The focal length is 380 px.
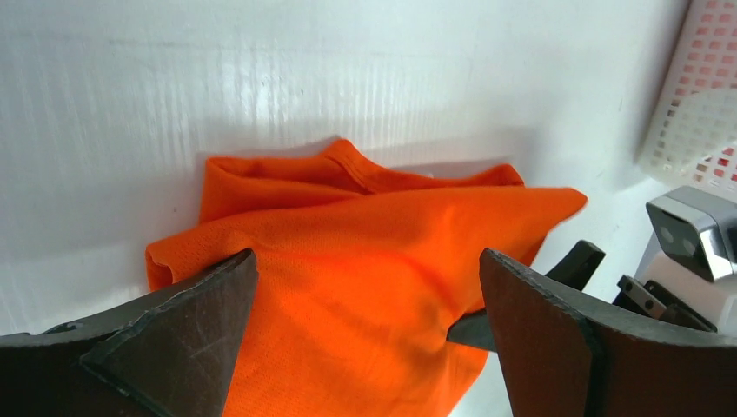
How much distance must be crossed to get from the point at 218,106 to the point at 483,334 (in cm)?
24.1

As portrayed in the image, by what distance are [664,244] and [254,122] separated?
0.25 meters

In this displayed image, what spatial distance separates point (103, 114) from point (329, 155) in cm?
8.3

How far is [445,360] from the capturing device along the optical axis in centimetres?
28.6

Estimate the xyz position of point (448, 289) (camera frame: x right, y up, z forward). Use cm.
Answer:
(5.1, -4.8, 24.1)

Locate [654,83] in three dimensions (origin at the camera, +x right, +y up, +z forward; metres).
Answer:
(0.287, 0.132, 0.365)

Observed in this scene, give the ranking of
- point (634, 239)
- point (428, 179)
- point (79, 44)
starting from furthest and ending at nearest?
point (634, 239) > point (428, 179) > point (79, 44)

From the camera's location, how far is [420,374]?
0.27 m

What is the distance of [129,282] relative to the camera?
0.14 meters

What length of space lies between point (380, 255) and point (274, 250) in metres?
0.06

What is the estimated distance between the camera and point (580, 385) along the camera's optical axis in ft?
0.25

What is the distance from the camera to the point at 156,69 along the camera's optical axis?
125 mm

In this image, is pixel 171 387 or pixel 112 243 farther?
pixel 112 243

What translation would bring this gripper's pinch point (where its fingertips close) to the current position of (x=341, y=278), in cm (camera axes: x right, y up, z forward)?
(-1.2, -1.3, 3.4)

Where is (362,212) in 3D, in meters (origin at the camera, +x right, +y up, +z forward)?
(-0.003, 0.001, 0.167)

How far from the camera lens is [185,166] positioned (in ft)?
0.46

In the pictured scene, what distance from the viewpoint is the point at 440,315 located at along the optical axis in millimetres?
255

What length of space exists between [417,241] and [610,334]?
0.12 metres

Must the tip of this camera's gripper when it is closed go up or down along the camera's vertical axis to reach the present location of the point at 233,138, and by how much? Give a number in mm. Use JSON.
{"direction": "up", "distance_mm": 49}

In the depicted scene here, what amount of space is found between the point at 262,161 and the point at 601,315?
125 mm

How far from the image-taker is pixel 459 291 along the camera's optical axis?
0.25 metres

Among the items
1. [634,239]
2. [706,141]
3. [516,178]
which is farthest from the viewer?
[634,239]

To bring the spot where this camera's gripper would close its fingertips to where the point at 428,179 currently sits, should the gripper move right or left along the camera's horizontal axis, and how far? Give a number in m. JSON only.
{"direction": "right", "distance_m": 0.035}

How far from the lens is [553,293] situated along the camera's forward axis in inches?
3.72

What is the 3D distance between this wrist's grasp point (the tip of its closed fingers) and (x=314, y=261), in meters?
0.03

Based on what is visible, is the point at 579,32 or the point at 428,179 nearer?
the point at 428,179

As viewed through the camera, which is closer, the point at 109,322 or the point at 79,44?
the point at 109,322
